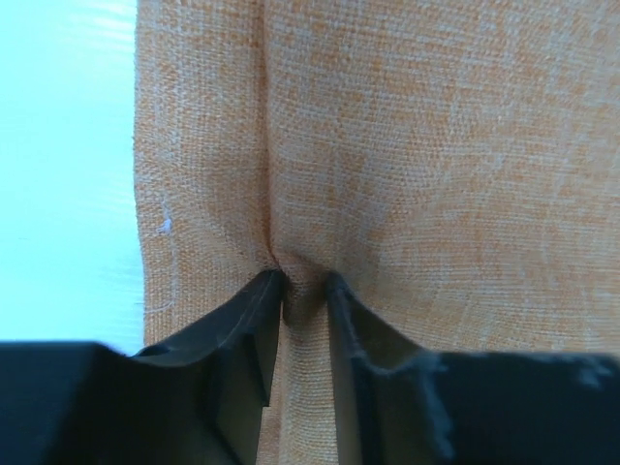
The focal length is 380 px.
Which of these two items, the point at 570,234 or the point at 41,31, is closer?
the point at 41,31

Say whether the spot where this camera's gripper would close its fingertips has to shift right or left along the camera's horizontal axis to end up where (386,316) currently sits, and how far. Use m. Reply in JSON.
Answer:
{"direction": "right", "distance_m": 0.035}

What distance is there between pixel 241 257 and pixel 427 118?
83 mm

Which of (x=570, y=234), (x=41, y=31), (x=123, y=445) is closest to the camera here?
(x=123, y=445)

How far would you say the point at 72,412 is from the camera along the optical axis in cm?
3.1

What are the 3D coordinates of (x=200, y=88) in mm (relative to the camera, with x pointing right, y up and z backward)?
(-36, 46, -118)

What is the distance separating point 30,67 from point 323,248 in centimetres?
10.7

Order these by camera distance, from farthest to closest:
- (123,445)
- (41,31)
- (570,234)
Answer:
(570,234) → (41,31) → (123,445)

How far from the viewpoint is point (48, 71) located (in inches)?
4.34

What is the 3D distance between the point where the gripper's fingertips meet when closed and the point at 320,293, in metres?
0.009

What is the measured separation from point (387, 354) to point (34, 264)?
0.149 metres

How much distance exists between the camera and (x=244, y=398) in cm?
7.4

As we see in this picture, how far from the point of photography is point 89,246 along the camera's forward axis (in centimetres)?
13.7

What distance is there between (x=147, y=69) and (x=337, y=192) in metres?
0.072

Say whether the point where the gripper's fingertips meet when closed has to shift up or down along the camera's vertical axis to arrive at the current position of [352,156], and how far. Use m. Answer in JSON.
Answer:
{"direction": "up", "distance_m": 0.044}

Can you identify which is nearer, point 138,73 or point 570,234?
point 138,73

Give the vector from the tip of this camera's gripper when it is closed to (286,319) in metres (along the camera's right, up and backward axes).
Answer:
(-0.006, -0.017, 0.000)

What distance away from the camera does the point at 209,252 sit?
13.9 centimetres

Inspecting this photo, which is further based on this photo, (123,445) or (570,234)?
(570,234)

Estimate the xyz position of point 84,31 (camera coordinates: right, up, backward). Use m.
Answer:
(-0.066, 0.058, -0.107)

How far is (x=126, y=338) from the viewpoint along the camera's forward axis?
0.154m

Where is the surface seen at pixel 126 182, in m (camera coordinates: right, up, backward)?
(-0.064, 0.018, -0.129)

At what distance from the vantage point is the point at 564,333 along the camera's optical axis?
16.4cm

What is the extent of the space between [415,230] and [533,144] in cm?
5.3

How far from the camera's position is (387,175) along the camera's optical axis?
0.134 metres

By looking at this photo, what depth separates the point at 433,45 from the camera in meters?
0.120

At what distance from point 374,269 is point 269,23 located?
0.093 metres
